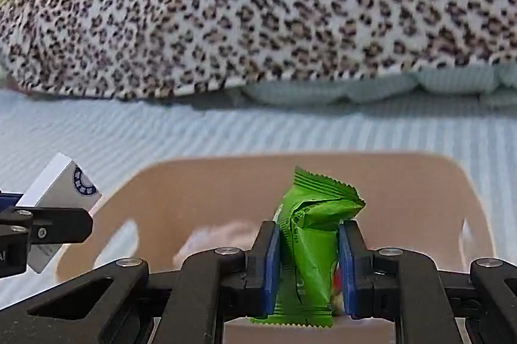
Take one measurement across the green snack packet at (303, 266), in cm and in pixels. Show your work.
True span ≈ 4.7 cm
Endpoints: (287, 324), (328, 177)
Apparent span = sqrt((328 - 287)^2 + (324 - 177)^2) = 153 px
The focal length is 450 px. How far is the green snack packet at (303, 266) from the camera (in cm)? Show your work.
Depth = focal length * true span / apparent span = 450 * 4.7 / 153 = 13.8 cm
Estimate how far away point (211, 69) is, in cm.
76.7
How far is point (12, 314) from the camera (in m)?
0.062
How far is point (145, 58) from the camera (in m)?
0.791
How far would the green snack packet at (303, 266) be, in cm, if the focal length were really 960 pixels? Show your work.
Depth = focal length * true span / apparent span = 960 * 4.7 / 153 = 29.5 cm
